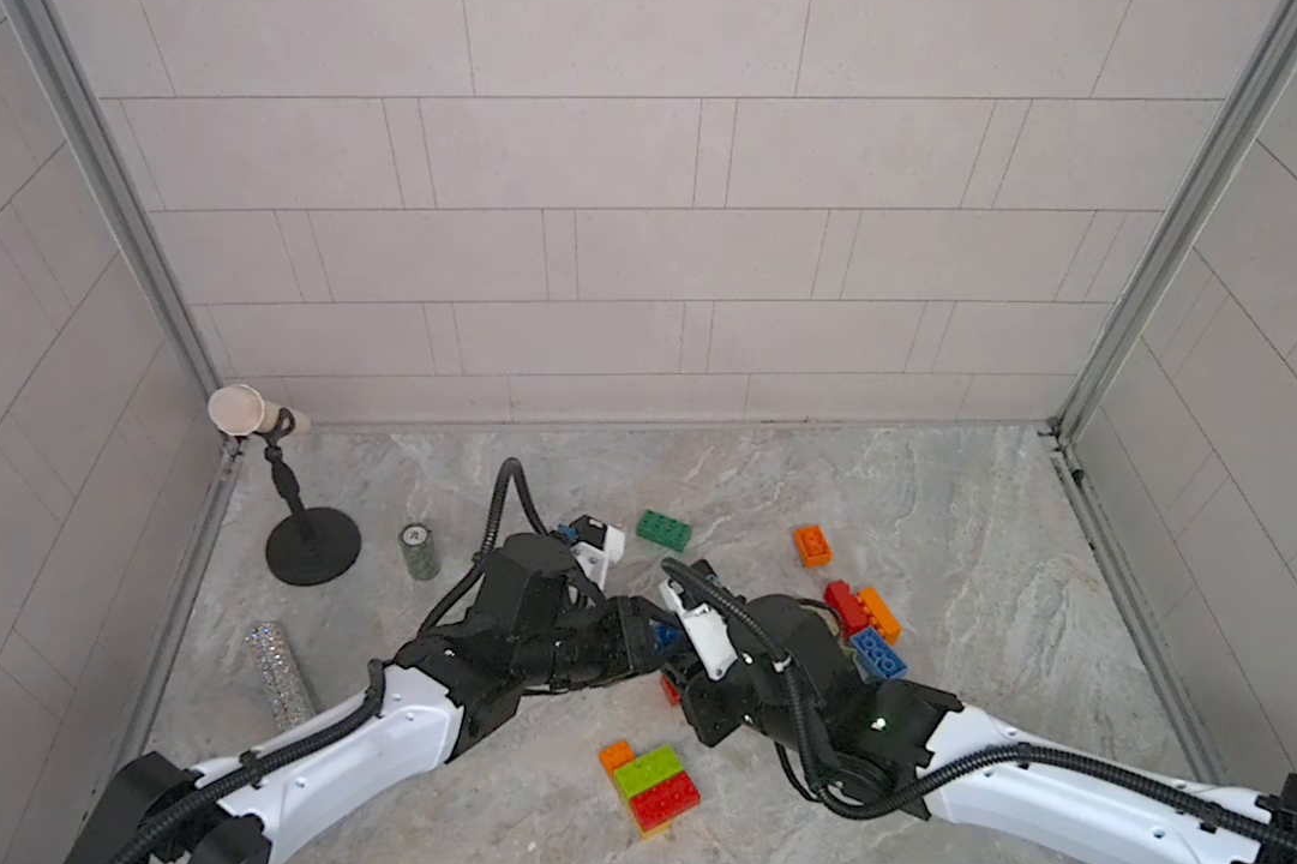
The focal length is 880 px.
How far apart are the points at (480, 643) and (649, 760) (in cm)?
29.5
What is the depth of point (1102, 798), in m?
0.493
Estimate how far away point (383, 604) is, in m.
1.029
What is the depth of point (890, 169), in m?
0.968
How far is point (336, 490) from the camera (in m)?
1.136
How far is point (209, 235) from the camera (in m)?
1.023
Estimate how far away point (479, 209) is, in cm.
100.2
